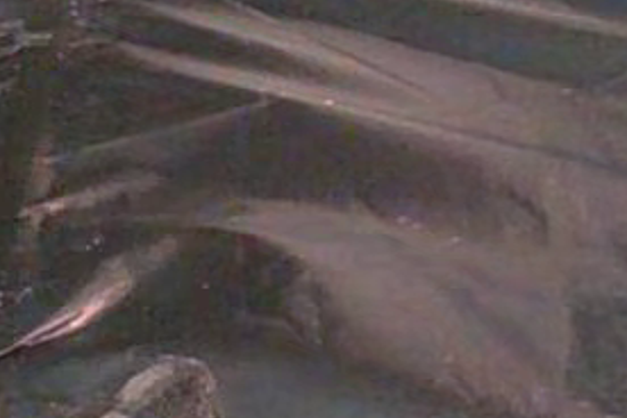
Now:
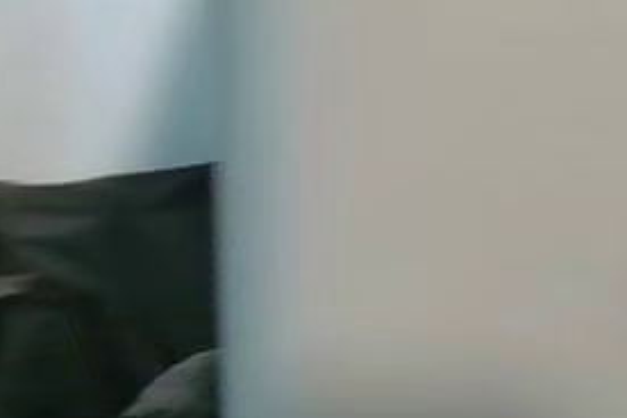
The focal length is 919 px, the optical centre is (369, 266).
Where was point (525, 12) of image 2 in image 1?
out of view
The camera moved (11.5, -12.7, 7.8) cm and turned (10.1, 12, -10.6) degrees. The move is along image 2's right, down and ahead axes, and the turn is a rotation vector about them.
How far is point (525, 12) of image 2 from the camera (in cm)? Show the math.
In image 1: out of view, so can't triangulate
Depth ≈ 3.8 cm
